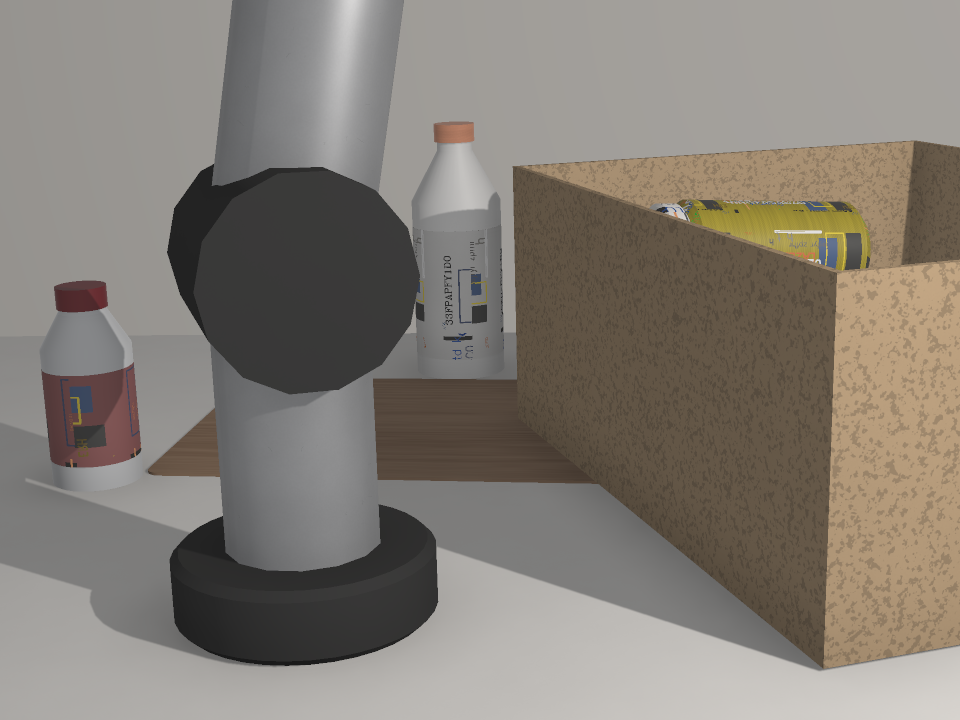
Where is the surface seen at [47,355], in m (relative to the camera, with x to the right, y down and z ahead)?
(-0.253, -0.003, 0.854)

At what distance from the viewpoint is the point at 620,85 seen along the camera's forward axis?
344.0 cm

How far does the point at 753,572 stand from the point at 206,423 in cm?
45.3

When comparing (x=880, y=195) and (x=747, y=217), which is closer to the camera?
(x=747, y=217)

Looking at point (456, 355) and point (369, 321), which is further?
point (456, 355)

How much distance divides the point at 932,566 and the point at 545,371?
347mm

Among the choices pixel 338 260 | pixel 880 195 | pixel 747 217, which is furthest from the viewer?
pixel 880 195

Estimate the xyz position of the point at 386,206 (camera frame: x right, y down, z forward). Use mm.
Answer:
(-39, -64, 606)

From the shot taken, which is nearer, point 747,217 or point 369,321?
point 369,321

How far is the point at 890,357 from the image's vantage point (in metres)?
0.591

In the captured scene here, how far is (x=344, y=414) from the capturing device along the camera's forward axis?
64.2 centimetres

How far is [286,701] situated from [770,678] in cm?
20.2

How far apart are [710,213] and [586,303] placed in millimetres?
102

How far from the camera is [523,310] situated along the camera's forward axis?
37.52 inches

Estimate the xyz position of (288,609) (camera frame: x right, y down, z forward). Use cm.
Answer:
(-8.2, 10.7, 62.6)

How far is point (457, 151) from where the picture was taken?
1.073 m

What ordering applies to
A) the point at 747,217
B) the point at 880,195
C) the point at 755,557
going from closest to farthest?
the point at 755,557
the point at 747,217
the point at 880,195

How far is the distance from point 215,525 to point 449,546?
12.8 cm

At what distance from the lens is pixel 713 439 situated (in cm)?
69.7

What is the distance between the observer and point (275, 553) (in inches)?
25.52

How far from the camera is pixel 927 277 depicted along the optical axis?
587 millimetres

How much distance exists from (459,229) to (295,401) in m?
0.456

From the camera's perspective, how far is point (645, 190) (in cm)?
97.3
